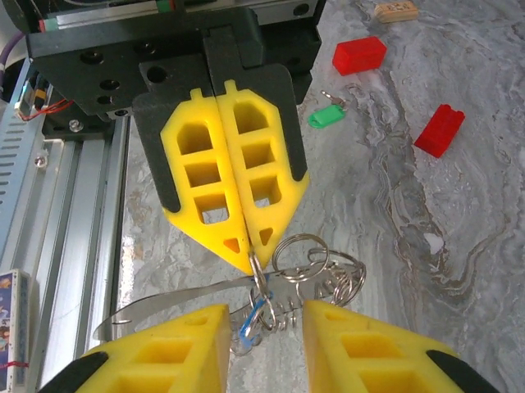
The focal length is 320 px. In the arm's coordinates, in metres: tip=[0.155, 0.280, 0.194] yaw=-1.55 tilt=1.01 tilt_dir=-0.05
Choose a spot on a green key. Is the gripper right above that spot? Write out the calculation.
Green key: pixel (332, 114)
Spot straight below the gripper: (243, 368)
Offset right in the image ≈ 0.101 m
Offset up in the image ≈ 0.266 m
Image right, in the arm's axes = (cos(yaw), sin(yaw)) = (cos(-1.55), sin(-1.55)) = (0.021, -1.000)
Image up, in the arm's axes = (-sin(yaw), cos(yaw)) = (1.000, 0.021)
Move = offset right · image right + offset up · image up = 0.101 · (0.021, -1.000) + 0.266 · (1.000, 0.021) = (0.268, -0.095) m
New position = tip + move = (0.155, 0.280) + (0.268, -0.095) = (0.423, 0.185) m
Distance to move = √(0.268² + (-0.095)²) = 0.284 m
Lined up (within 0.02 m)? 0.284 ≥ 0.02, so no
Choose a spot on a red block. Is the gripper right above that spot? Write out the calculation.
Red block: pixel (358, 55)
Spot straight below the gripper: (243, 368)
Offset right in the image ≈ 0.136 m
Offset up in the image ≈ 0.344 m
Image right, in the arm's axes = (cos(yaw), sin(yaw)) = (cos(-1.55), sin(-1.55)) = (0.021, -1.000)
Image up, in the arm's axes = (-sin(yaw), cos(yaw)) = (1.000, 0.021)
Move = offset right · image right + offset up · image up = 0.136 · (0.021, -1.000) + 0.344 · (1.000, 0.021) = (0.347, -0.129) m
New position = tip + move = (0.155, 0.280) + (0.347, -0.129) = (0.502, 0.151) m
Distance to move = √(0.347² + (-0.129)²) = 0.370 m
Lined up (within 0.02 m)? 0.370 ≥ 0.02, so no
